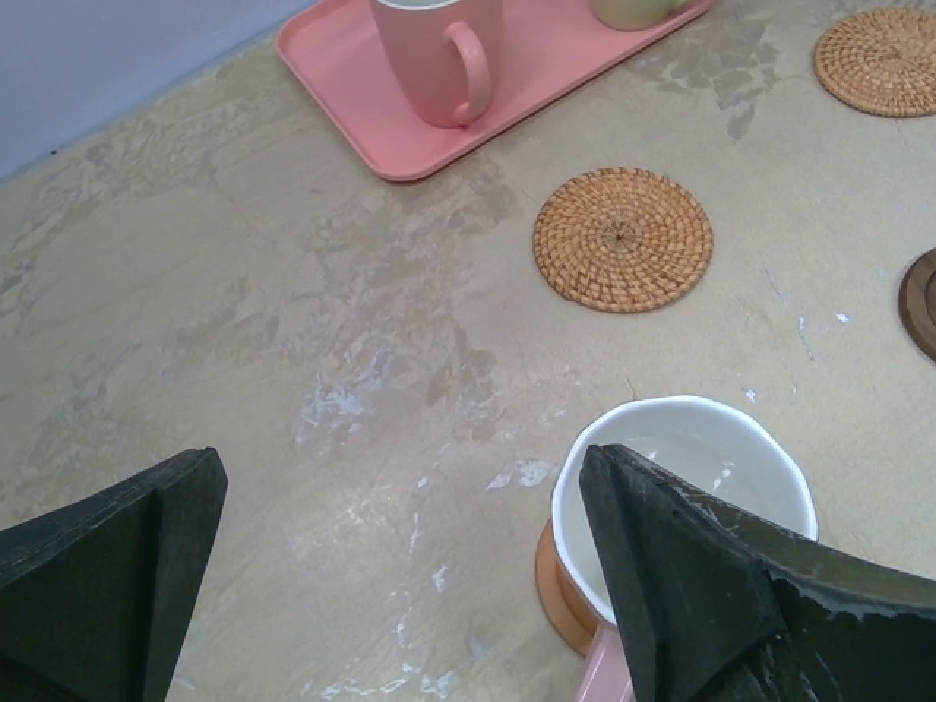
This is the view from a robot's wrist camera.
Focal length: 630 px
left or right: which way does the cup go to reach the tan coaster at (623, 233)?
right
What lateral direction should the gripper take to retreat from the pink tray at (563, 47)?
left
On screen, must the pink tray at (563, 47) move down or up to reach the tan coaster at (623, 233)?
down
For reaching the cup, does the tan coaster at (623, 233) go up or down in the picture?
up
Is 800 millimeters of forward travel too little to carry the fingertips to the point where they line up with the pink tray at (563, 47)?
no
